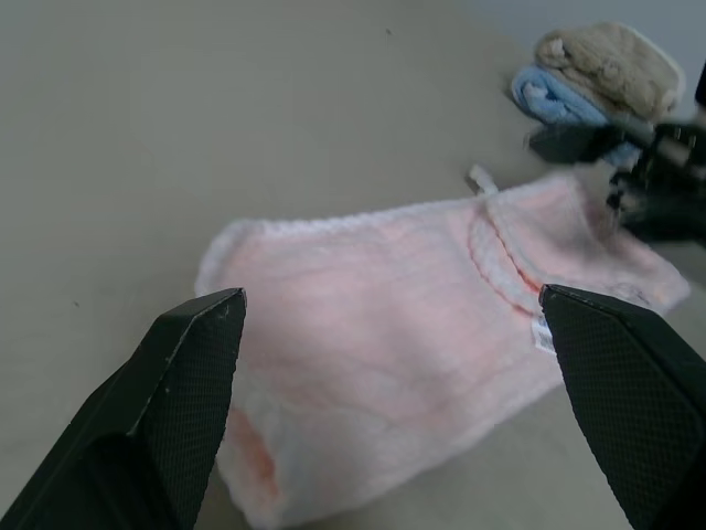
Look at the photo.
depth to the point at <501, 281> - 9.8 in
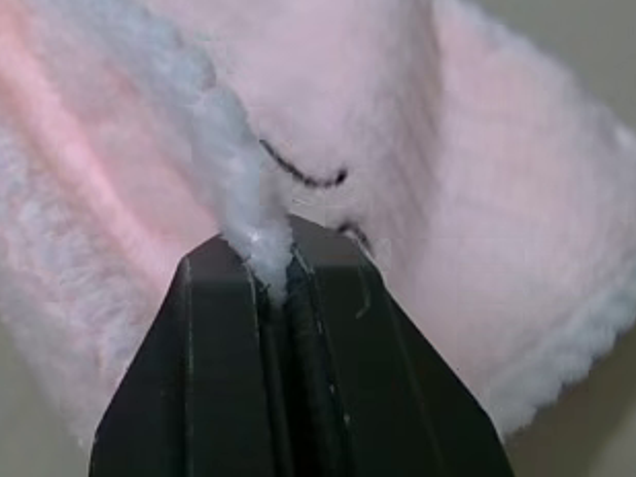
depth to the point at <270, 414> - 2.6 in
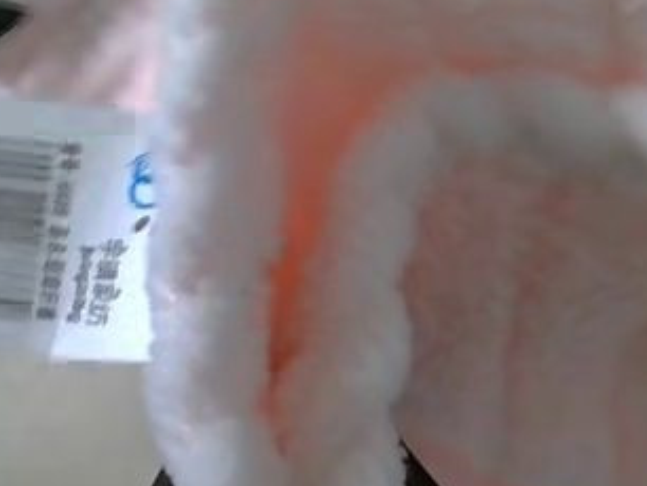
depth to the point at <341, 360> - 2.5 in
